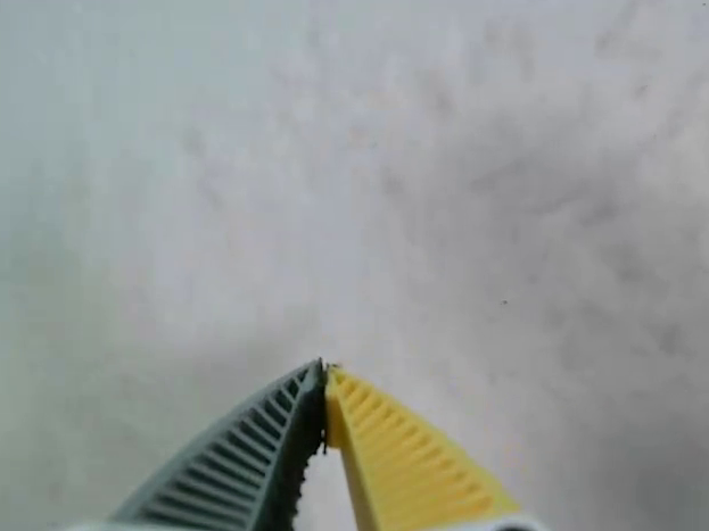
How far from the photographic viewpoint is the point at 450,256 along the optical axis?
0.167 m

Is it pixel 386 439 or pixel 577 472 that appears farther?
pixel 577 472

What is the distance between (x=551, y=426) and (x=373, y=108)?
11.9 cm

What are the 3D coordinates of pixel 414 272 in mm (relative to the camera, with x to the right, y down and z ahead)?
(20, 2, 167)

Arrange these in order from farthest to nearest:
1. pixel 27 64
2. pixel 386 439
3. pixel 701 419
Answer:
pixel 27 64
pixel 701 419
pixel 386 439

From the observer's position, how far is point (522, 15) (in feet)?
0.593

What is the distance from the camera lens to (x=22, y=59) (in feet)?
0.680

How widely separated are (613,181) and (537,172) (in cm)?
2.4

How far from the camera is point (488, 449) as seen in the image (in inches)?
6.02

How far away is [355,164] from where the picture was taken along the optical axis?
0.178m

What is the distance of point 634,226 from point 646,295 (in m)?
0.022

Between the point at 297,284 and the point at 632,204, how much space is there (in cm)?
11.0

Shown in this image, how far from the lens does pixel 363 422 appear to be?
0.106 meters

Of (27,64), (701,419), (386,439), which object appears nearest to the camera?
(386,439)

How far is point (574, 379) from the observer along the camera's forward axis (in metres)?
0.154

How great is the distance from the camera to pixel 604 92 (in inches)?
6.76

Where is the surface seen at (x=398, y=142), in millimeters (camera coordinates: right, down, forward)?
(15, -43, 178)

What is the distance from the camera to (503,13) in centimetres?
18.2

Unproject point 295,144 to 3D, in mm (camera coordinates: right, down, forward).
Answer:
(-21, -43, 183)

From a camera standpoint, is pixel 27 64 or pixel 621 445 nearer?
pixel 621 445

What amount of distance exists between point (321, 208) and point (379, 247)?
25 mm
